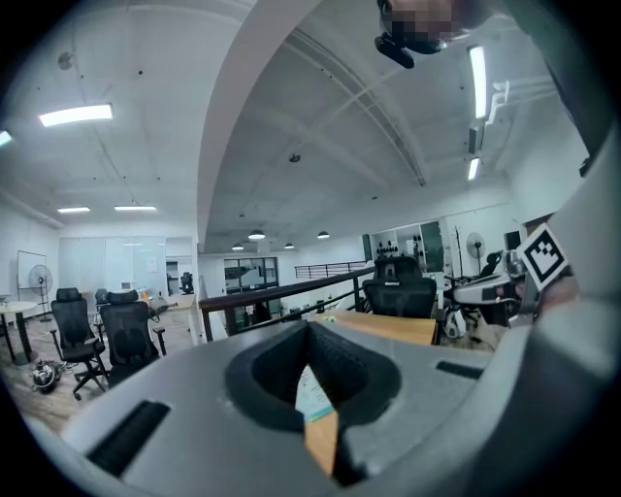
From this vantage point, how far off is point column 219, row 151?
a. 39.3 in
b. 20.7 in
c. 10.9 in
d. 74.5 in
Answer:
a. 39.3 in
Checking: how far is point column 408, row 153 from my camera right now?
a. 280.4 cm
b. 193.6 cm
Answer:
a. 280.4 cm
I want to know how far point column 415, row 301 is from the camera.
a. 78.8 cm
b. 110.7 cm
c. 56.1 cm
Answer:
a. 78.8 cm
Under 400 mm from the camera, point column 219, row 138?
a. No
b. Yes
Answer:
a. No
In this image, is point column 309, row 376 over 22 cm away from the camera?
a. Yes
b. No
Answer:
a. Yes
